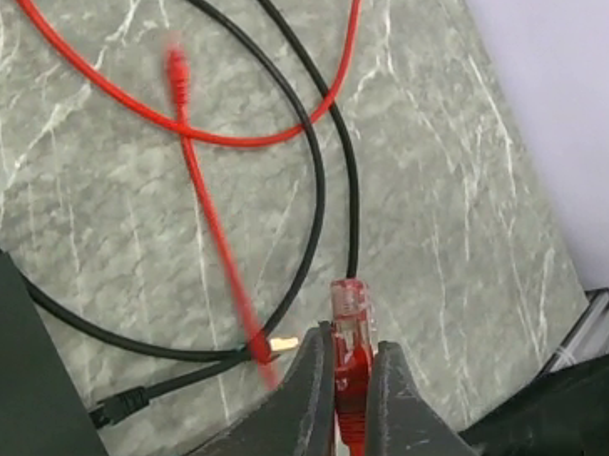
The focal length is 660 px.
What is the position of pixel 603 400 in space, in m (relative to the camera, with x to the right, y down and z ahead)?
(0.091, 0.052, 0.186)

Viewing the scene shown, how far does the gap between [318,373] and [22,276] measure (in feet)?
0.816

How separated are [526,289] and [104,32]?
0.444 meters

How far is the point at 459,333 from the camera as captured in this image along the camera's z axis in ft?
1.779

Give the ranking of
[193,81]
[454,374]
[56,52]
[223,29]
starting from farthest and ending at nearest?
[454,374] → [223,29] → [193,81] → [56,52]

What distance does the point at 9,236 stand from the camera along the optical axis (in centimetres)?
33.3

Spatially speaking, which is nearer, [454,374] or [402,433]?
[402,433]

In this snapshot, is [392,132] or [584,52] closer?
[392,132]

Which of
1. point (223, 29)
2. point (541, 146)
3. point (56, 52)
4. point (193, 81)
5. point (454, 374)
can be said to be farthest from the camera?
point (541, 146)

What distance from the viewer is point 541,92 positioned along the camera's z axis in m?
0.718

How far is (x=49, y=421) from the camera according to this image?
0.296 m

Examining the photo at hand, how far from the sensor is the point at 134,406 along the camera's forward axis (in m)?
0.332

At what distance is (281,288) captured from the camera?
0.432m

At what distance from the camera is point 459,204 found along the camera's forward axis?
59.0cm

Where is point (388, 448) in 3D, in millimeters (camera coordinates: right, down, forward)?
(11, 28, 81)

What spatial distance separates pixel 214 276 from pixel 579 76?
488 mm

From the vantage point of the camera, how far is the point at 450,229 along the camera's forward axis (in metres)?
0.573

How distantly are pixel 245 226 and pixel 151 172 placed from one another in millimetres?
67

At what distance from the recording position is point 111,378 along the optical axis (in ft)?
1.133

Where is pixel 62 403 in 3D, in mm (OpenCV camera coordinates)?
(-107, 79, 301)

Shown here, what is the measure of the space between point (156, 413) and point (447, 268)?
0.291 m

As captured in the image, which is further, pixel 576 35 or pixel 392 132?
pixel 576 35

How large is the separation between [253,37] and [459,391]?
317 millimetres
